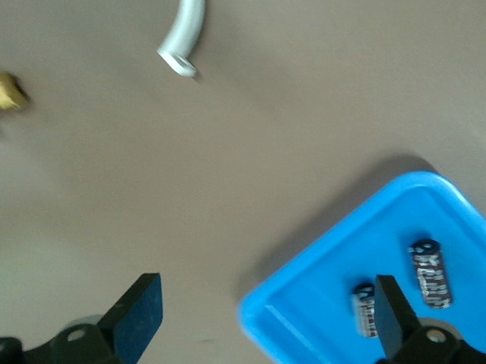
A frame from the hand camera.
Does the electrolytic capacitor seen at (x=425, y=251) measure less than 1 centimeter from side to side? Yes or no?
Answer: no
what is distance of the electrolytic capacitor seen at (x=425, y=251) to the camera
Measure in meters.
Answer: Depth: 0.334 meters.
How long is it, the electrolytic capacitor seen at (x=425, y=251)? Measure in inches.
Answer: I'd guess 2.6 inches.
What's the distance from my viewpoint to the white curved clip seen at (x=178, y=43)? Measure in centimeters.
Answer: Close to 32.5 centimeters.
